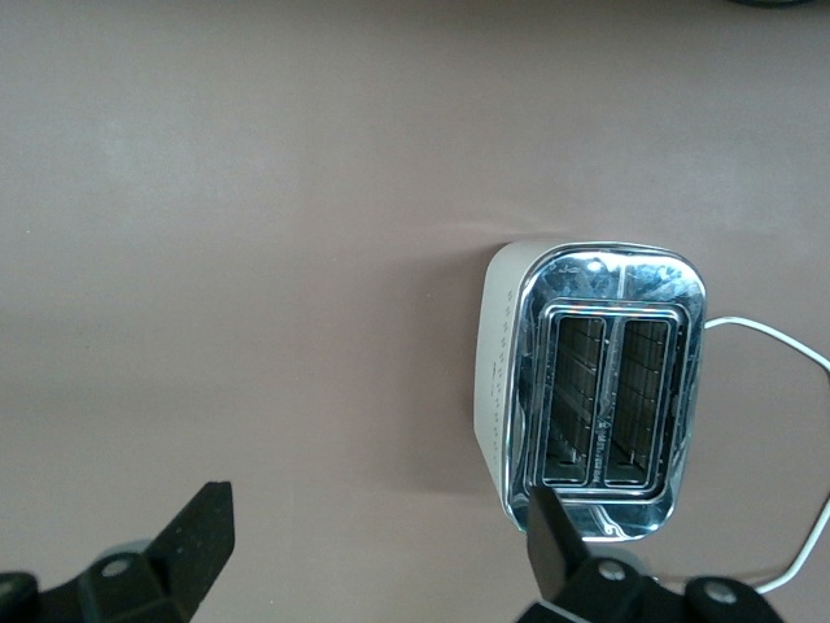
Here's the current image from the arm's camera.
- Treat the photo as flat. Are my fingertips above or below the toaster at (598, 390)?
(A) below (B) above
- A
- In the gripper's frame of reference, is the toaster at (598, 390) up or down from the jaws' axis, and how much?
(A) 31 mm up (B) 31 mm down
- B
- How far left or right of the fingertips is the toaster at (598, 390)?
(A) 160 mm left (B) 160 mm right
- B
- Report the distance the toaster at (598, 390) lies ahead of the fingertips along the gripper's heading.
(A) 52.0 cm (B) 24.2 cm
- B
